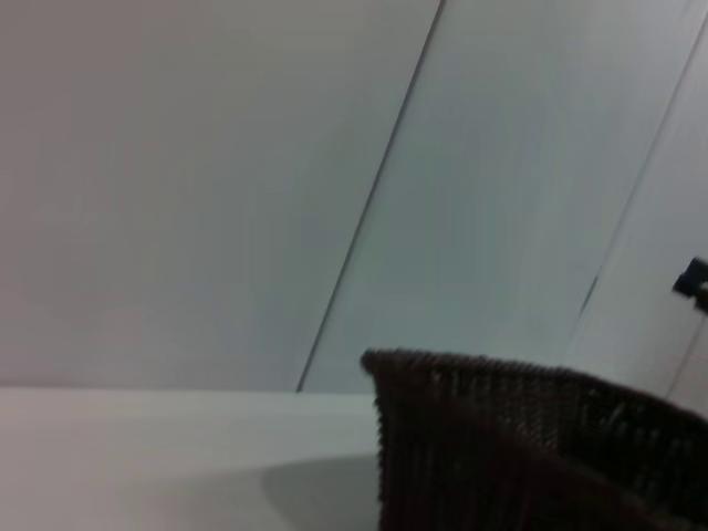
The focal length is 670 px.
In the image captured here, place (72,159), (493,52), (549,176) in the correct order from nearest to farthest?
(72,159)
(493,52)
(549,176)

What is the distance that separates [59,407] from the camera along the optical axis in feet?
1.31

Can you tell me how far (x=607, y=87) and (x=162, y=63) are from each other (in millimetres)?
408

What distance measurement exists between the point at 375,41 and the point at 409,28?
0.096 ft

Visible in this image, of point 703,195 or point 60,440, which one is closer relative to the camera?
point 60,440

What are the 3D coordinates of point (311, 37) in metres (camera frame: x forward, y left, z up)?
(0.417, 0.022, 0.143)

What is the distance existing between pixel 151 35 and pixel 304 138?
0.12 metres

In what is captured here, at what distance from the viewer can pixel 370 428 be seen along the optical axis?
54.1 cm

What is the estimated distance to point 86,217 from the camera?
1.255 ft

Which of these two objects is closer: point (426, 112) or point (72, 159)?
point (72, 159)

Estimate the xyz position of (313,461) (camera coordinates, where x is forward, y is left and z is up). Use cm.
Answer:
(45.4, 2.2, -13.0)

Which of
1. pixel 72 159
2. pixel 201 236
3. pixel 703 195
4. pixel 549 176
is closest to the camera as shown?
pixel 72 159

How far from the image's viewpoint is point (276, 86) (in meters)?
0.42

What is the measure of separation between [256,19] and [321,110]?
74 millimetres

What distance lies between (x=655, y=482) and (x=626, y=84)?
0.35 m

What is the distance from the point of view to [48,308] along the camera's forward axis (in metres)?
0.39

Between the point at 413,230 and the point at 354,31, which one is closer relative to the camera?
the point at 354,31

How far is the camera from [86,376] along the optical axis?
1.396 ft

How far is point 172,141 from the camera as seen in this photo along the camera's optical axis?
1.289ft

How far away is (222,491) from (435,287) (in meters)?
0.27

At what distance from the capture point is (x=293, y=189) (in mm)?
457

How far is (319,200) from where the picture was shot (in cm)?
47.2

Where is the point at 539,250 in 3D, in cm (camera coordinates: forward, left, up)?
(64.4, -18.3, 1.7)
